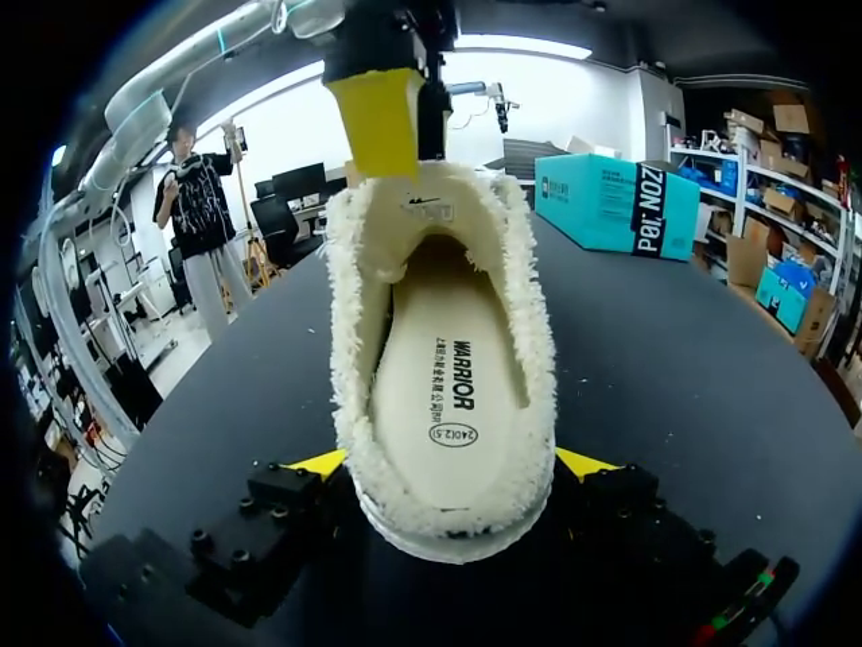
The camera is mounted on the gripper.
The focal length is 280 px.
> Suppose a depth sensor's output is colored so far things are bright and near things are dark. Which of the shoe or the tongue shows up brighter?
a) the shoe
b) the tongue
b
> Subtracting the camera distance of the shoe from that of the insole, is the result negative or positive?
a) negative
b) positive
b
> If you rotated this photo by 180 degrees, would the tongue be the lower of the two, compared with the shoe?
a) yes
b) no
a
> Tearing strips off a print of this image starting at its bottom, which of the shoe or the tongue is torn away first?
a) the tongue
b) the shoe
b
